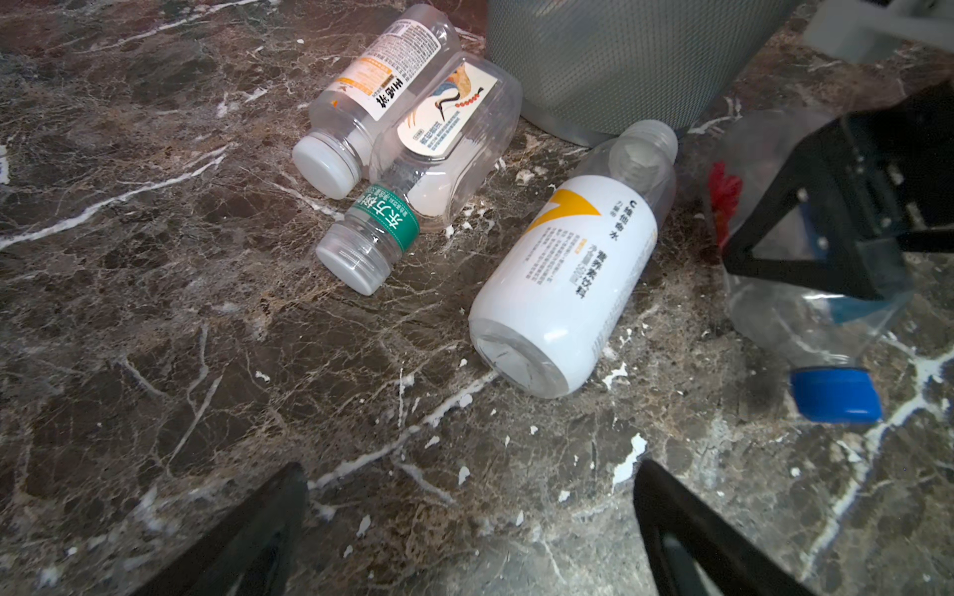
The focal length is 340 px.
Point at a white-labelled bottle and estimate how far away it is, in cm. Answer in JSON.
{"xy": [551, 299], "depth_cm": 14.8}
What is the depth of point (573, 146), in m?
0.280
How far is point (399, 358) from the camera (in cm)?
20.3
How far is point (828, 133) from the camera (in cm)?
13.4
